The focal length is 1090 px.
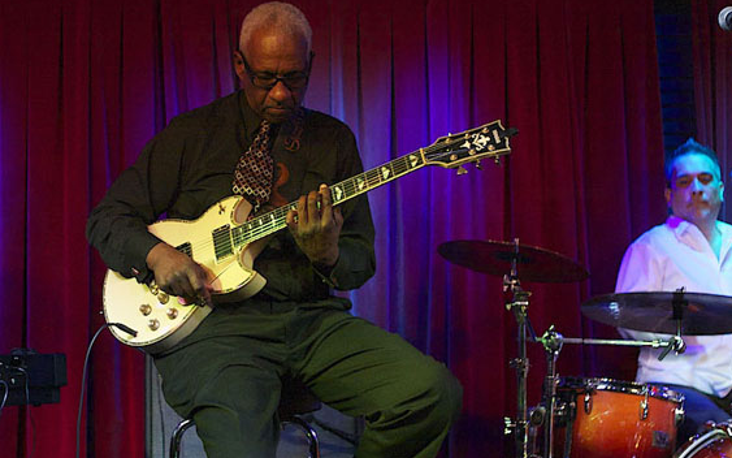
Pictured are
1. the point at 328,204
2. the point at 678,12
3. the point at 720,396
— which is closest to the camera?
the point at 328,204

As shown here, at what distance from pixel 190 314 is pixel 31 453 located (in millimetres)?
1953

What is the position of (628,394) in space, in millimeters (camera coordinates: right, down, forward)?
(1002, 633, 4299)

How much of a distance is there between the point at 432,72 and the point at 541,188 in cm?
81

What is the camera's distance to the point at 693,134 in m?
5.94

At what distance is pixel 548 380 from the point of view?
4.34 metres

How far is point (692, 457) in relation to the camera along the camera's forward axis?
13.6 ft

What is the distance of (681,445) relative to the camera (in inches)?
183

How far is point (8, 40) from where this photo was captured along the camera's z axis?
5.32 metres

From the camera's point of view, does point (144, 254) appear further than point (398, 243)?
No

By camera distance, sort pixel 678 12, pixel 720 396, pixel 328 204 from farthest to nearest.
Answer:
pixel 678 12
pixel 720 396
pixel 328 204

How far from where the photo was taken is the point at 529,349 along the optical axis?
219 inches

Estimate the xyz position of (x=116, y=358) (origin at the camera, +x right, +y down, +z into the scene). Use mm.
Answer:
(-1210, 627, 5252)

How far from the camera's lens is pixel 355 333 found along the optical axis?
3713 millimetres

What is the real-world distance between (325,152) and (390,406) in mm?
1006

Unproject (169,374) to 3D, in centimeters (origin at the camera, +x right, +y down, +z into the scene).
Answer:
(-65, 48, 362)

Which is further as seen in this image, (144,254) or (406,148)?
(406,148)

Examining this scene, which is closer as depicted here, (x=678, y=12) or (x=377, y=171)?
(x=377, y=171)

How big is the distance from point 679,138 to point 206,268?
10.9ft

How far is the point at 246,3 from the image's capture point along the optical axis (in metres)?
5.52

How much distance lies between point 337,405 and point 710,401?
6.32 ft

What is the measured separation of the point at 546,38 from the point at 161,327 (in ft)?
9.72

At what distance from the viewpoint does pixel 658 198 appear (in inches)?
226
